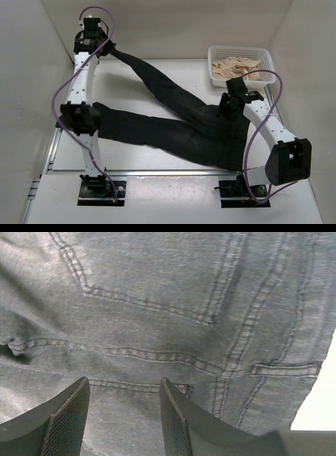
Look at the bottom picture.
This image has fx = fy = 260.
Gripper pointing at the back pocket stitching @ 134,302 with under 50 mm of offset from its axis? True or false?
True.
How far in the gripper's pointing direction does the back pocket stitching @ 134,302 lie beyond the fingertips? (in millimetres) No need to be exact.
Around 103 mm.
